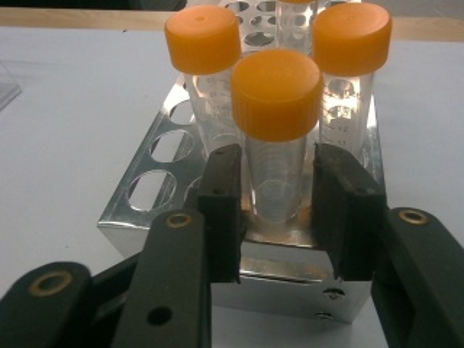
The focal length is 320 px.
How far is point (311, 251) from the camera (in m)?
0.10
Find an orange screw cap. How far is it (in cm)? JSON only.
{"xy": [277, 81], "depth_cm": 6.0}
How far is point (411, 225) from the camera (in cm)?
7.0
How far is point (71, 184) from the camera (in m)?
0.22
